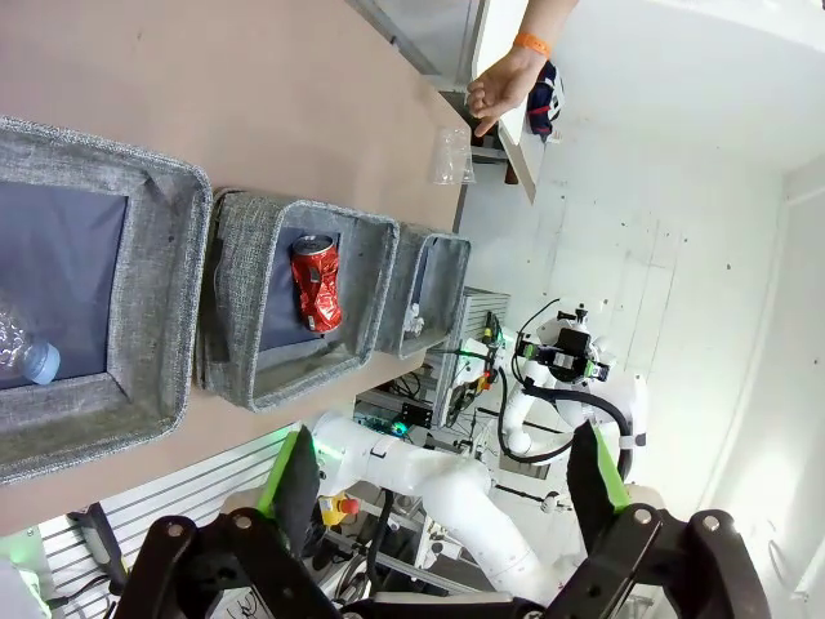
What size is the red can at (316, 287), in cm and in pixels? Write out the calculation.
Real size ≈ 12.8 cm
Edge pixels: (313, 236), (319, 332)
Apparent size = √((319 − 313)² + (332 − 236)²) = 96 px
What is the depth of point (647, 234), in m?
3.269
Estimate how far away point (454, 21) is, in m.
2.167
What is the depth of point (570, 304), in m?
3.498
